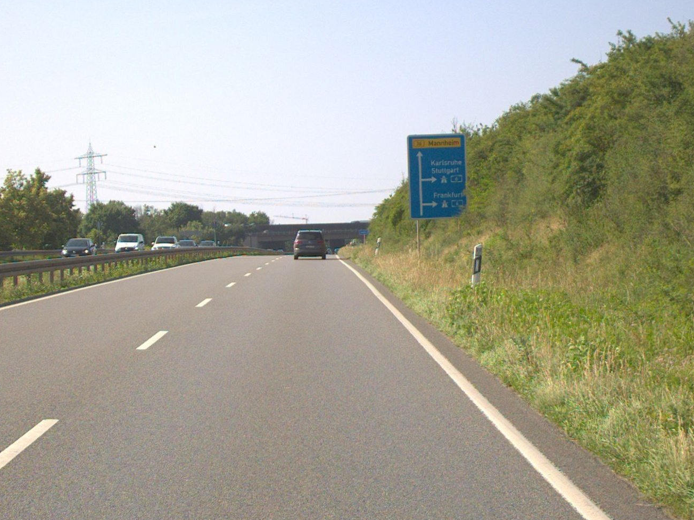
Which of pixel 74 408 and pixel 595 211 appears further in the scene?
pixel 595 211

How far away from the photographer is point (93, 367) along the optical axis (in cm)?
1889

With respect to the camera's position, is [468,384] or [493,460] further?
[468,384]

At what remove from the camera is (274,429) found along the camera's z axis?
1364 cm

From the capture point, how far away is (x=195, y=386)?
17064 millimetres

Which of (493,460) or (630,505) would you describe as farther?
(493,460)

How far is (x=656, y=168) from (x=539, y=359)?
21.0 meters

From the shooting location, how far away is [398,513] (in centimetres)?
974

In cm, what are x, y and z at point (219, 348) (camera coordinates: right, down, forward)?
(-155, 107, 2209)

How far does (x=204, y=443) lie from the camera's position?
12.6m

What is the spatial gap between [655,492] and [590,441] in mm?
2463

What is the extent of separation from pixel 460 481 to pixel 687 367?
17.4ft

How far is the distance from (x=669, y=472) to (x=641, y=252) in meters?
23.6

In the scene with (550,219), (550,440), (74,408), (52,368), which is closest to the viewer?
(550,440)

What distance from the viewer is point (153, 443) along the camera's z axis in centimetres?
1276

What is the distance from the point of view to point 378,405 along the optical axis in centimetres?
1555

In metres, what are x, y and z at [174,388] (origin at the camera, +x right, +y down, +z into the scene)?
(-1.60, 1.19, 16.92)

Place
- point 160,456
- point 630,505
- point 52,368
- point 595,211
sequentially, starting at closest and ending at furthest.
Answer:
1. point 630,505
2. point 160,456
3. point 52,368
4. point 595,211

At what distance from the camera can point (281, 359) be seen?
20336 mm

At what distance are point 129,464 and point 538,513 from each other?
9.80 ft

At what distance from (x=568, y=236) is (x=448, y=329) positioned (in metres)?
17.9

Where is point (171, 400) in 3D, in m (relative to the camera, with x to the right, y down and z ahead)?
(-1.51, 1.20, 15.68)

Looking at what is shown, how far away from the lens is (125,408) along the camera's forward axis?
14821 millimetres
